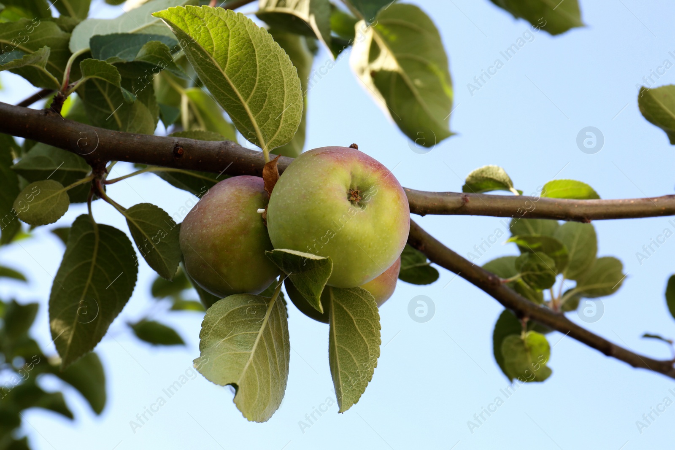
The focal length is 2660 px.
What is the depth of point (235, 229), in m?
1.39
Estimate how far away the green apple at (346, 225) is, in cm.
135.7
